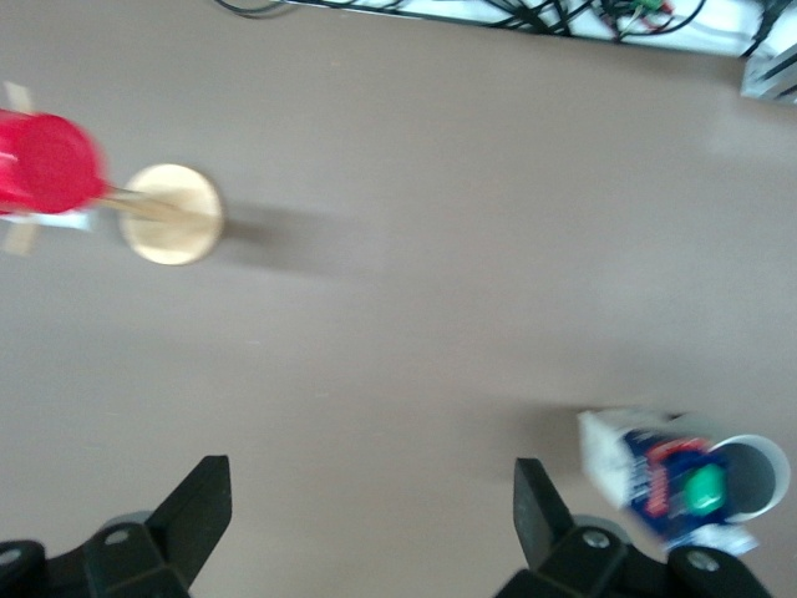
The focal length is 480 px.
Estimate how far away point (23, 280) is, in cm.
62.0
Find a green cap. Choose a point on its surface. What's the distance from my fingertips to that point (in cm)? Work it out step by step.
Where the fingertips would meet: at (372, 486), depth: about 16.4 cm
Green cap: at (704, 488), depth: about 39.0 cm
Forward = object depth - fingertip depth = 39.0 - 16.4 = 22.6 cm
Right of the fingertips: about 25.7 cm
Down from the fingertips: about 8.8 cm
Total distance = sqrt(forward^2 + right^2 + down^2) = sqrt(22.6^2 + 25.7^2 + 8.8^2) = 35.3 cm
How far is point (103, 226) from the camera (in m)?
0.61
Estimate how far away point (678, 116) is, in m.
0.56
